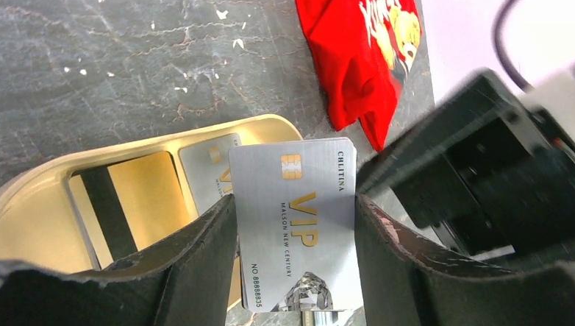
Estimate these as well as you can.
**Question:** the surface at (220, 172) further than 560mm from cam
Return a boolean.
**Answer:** False

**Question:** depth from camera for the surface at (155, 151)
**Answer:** Around 189mm

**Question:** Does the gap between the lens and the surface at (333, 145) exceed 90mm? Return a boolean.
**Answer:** True

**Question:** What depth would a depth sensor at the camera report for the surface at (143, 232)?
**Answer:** Around 177mm

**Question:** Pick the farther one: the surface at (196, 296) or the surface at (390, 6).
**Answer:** The surface at (390, 6)

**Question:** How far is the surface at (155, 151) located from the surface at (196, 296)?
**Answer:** Around 125mm

